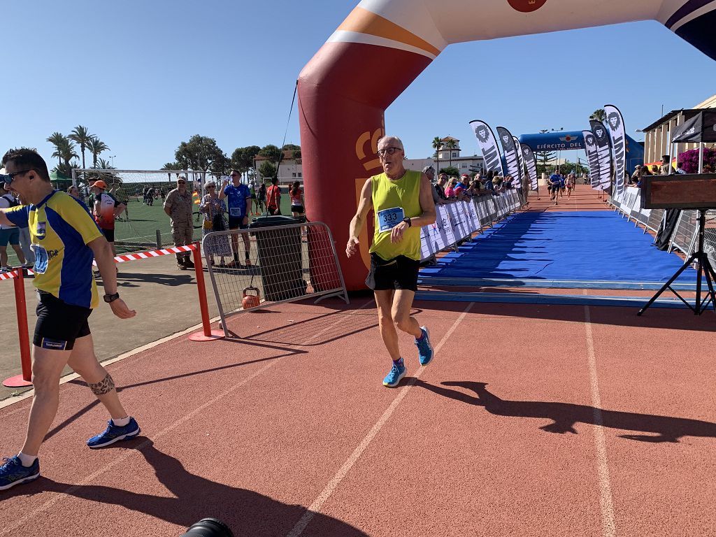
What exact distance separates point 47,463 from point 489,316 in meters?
5.11

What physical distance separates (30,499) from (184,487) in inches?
35.2

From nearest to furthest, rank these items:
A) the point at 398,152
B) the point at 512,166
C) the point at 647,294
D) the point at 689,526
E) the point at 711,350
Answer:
the point at 689,526 < the point at 398,152 < the point at 711,350 < the point at 647,294 < the point at 512,166

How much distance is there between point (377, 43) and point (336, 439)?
5691 mm

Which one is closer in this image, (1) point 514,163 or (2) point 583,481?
(2) point 583,481

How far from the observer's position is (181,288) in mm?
9625

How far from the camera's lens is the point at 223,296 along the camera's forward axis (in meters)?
8.70

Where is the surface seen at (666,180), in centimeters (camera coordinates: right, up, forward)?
(341, 98, 583)

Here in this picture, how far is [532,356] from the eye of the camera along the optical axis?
207 inches

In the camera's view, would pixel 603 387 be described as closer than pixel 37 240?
No

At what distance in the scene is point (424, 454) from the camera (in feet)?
11.1

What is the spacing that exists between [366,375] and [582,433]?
1.94 m

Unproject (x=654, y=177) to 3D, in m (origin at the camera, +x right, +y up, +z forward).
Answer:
(3.29, 1.00, 5.85)

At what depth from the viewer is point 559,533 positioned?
102 inches

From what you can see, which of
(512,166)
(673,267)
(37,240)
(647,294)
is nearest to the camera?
(37,240)

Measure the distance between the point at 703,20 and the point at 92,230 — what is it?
722cm

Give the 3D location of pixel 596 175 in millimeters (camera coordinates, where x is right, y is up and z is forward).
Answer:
(16043, 6243, 35562)

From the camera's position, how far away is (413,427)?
12.4 ft

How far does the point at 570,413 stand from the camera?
394 centimetres

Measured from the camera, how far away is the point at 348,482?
123 inches

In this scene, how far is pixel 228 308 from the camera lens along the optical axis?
7.92 metres

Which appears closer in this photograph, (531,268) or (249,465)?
(249,465)

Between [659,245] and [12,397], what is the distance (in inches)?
496
